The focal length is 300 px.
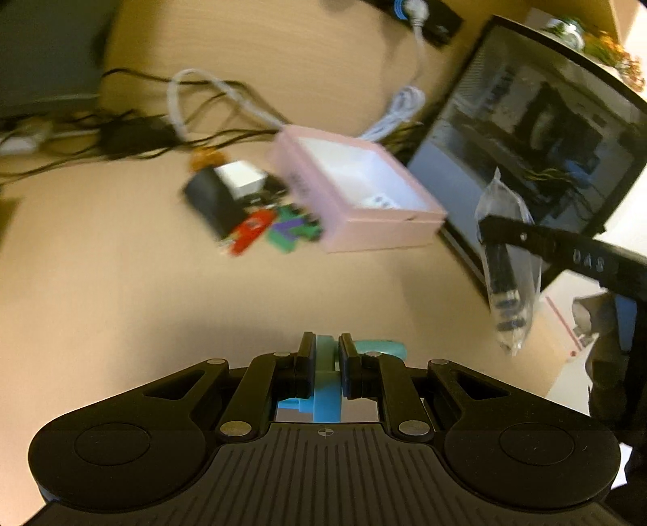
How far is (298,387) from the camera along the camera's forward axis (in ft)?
0.31

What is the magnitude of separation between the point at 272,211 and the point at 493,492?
1.075ft

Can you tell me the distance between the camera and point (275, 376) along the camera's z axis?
0.290 feet

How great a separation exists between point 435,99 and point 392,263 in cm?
40.5

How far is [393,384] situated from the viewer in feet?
0.26

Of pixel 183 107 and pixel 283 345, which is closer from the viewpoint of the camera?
pixel 283 345

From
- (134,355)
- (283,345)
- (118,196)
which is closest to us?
(134,355)

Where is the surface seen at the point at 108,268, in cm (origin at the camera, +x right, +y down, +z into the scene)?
(-18.0, 0.2, 20.9)

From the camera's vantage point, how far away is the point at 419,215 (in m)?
0.38

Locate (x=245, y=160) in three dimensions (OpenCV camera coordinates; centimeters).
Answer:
(-11.3, -15.6, 41.7)

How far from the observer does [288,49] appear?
37.3 cm

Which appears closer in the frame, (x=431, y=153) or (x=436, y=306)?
(x=436, y=306)

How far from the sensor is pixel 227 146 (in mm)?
423

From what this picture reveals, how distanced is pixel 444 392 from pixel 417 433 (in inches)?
0.89

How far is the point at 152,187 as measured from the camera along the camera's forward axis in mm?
297

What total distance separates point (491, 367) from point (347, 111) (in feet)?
1.57

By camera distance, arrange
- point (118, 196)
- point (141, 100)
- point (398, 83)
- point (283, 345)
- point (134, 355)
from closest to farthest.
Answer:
1. point (134, 355)
2. point (283, 345)
3. point (118, 196)
4. point (141, 100)
5. point (398, 83)

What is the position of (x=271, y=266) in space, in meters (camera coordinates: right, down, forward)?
(-0.051, 0.000, 0.295)

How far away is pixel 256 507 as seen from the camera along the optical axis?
38 mm

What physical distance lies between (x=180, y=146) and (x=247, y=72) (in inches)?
5.87

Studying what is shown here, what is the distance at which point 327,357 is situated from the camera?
12.3cm

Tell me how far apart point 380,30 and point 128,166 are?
44.1 centimetres

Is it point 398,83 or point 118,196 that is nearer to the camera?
point 118,196
